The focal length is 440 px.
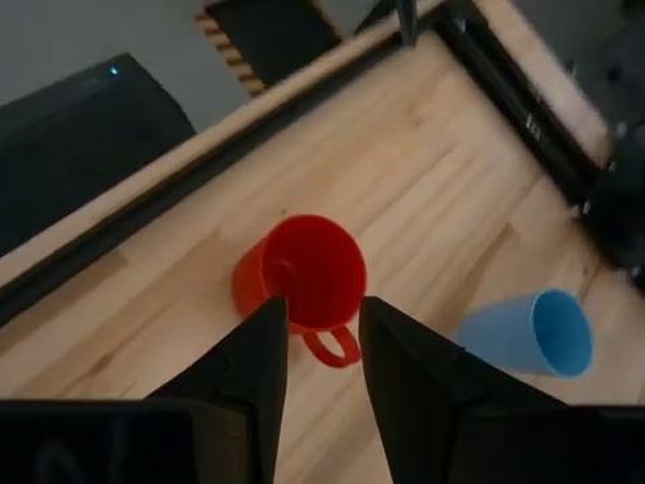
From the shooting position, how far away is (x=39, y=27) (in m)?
1.148

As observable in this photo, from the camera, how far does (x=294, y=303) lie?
0.391 m

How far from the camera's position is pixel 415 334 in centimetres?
8.3

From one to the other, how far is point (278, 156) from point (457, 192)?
0.746 feet

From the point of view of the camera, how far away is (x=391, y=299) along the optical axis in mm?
446

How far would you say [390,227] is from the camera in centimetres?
47.1

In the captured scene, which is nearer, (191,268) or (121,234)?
(121,234)

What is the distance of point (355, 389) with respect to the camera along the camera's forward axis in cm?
40.2

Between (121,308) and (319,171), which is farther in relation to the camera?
(319,171)

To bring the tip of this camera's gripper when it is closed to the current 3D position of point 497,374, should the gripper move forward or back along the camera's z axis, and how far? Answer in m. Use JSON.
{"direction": "back", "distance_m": 0.041}

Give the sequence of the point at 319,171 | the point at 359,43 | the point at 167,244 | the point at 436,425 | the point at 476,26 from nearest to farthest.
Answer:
the point at 436,425, the point at 167,244, the point at 319,171, the point at 359,43, the point at 476,26

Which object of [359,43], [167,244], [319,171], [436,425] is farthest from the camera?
[359,43]

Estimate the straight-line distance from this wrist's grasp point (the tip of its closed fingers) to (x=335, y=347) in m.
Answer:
0.297

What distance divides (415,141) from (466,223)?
0.114 m

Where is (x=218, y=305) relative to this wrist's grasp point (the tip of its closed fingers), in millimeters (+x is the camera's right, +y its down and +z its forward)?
(-92, 35, 257)

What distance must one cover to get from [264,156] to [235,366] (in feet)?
1.236

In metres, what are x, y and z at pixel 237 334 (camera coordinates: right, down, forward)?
(-0.016, 0.017, 0.082)

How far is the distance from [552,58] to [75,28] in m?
1.216

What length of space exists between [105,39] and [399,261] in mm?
1210

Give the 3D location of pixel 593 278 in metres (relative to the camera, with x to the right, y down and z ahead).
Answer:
(0.361, 0.050, 0.605)

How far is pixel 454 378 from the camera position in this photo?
6.6 centimetres

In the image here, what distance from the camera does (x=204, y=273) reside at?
0.369 m

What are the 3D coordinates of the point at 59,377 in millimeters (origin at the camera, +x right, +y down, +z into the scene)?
(-191, 98, 301)

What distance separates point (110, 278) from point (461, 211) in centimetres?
38.8

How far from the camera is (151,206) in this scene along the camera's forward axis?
1.147ft

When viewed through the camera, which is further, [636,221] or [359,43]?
[636,221]

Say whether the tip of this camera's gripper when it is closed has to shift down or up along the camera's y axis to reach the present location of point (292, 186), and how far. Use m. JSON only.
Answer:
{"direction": "up", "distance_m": 0.075}
